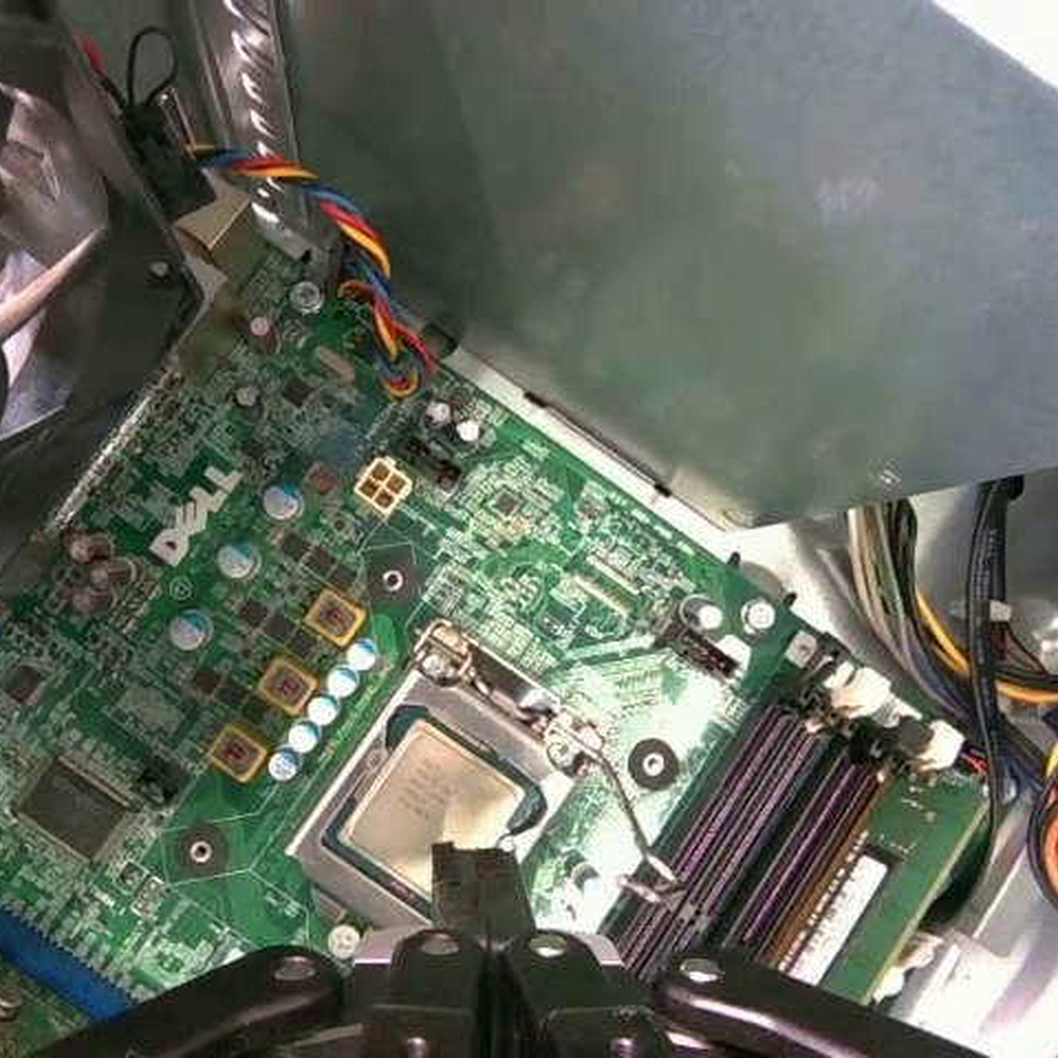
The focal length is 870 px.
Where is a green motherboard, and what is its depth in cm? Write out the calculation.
Position in the image: (109, 781)
Opposite edges: (103, 977), (548, 438)
Size in pixels = √((548 − 103)² + (977 − 438)²) = 699 px
Actual size ≈ 16.0 cm
Distance = focal length × actual size ÷ size in pixels = 870 × 16.0 ÷ 699 = 19.9 cm
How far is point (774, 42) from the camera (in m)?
0.084
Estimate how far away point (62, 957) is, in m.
0.190
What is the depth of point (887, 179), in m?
0.090
